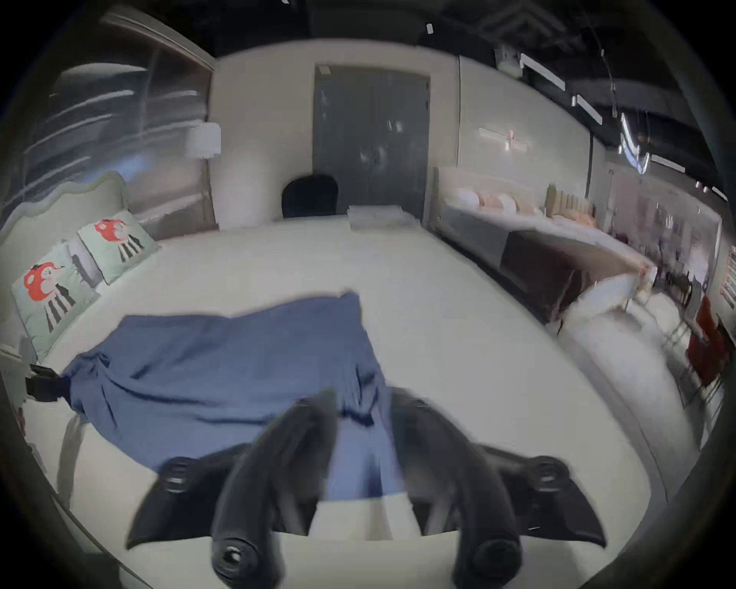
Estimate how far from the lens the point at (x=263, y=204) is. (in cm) 227.9 centimeters
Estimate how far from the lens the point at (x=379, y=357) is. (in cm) 29.9 centimeters
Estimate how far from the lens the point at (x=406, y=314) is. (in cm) 38.8 centimeters
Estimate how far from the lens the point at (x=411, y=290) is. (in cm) 46.1 centimeters
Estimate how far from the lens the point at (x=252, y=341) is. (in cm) 29.4 centimeters
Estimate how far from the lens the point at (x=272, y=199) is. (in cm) 228.2 centimeters
